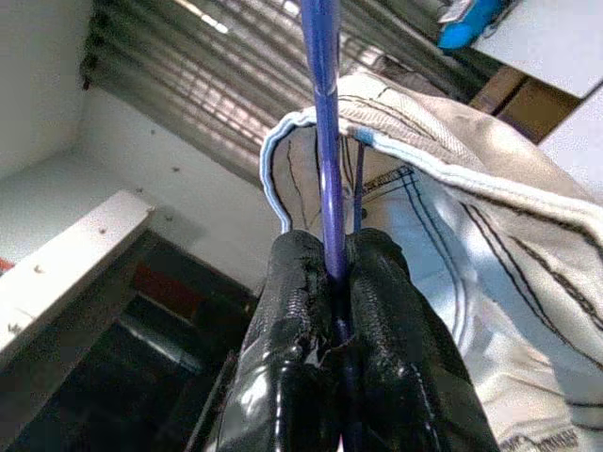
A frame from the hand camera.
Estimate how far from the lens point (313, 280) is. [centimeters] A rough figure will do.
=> ~7 cm
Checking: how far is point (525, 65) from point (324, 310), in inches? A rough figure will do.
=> ~39 in
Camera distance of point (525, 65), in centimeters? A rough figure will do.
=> ~84 cm
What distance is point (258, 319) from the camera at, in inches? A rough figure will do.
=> ~3 in
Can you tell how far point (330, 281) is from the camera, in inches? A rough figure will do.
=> ~3 in
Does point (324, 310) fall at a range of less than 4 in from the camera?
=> yes
